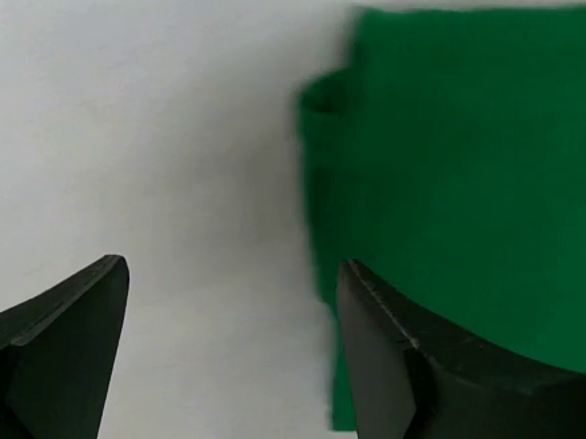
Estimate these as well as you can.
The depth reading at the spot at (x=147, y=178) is 25.3 centimeters.
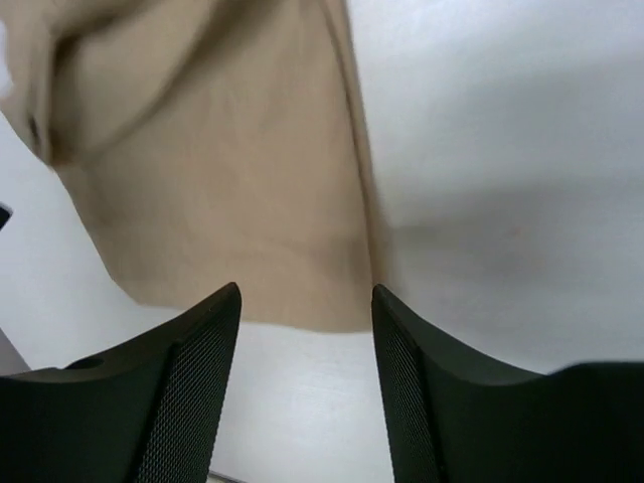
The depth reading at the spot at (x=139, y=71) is 21.0 centimeters.
